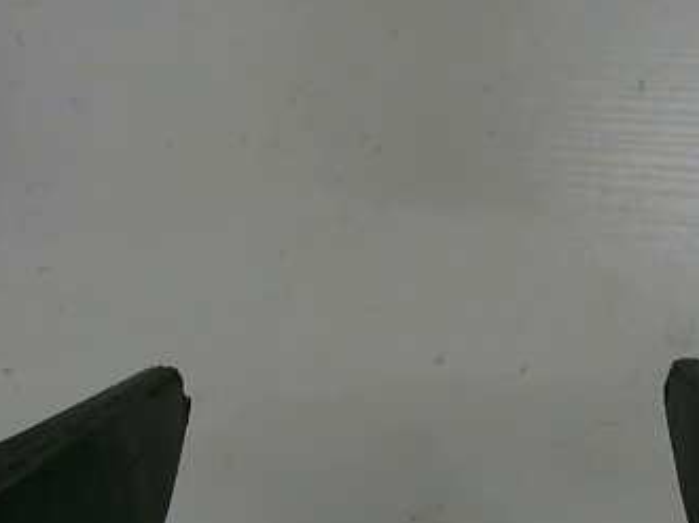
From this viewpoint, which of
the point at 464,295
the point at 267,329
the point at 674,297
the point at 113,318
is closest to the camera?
the point at 674,297

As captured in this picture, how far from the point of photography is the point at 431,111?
0.33 metres

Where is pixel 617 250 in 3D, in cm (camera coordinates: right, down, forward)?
(10.1, -0.4, 30.6)

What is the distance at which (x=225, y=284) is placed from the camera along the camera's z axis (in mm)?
356

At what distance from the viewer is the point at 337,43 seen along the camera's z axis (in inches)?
13.52

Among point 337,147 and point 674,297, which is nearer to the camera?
point 674,297

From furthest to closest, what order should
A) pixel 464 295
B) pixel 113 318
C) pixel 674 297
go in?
pixel 113 318
pixel 464 295
pixel 674 297

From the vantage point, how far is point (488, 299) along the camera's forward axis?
1.053ft

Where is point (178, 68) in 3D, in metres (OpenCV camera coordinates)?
(-0.071, -0.081, 0.366)

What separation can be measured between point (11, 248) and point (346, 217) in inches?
6.13

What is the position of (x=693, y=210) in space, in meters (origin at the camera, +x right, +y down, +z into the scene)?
(0.127, -0.019, 0.297)

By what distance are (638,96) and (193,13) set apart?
0.19 meters

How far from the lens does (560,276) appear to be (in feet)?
1.02

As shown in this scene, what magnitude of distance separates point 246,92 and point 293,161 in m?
0.04

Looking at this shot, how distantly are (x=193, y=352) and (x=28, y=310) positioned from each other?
0.08m

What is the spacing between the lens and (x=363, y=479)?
0.34 m

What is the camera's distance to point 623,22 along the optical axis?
30.7 cm

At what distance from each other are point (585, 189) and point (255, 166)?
135 millimetres

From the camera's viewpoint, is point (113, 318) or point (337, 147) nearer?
point (337, 147)

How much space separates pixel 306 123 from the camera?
1.138ft

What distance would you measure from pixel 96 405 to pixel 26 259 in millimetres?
283

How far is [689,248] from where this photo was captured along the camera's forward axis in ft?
0.98

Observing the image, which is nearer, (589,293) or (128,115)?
(589,293)
